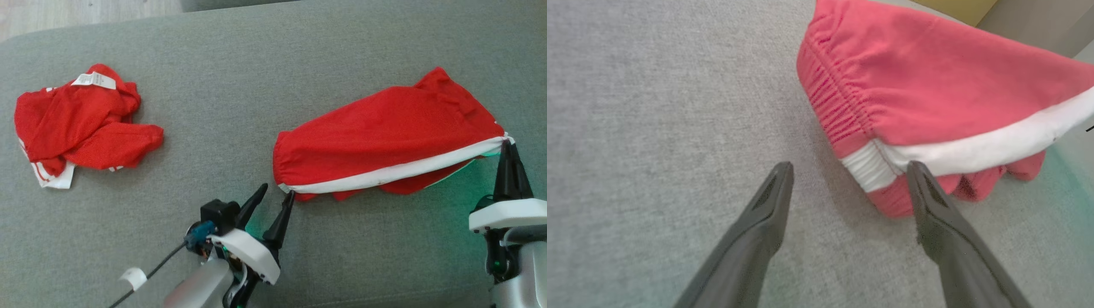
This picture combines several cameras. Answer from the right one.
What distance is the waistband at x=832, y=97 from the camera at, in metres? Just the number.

0.113

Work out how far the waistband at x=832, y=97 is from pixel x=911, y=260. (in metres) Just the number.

0.082

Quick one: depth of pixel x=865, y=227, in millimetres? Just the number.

127

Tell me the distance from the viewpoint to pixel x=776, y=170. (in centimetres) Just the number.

10.1

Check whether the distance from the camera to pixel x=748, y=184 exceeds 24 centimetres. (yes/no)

no

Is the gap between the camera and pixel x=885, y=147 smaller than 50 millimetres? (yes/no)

no

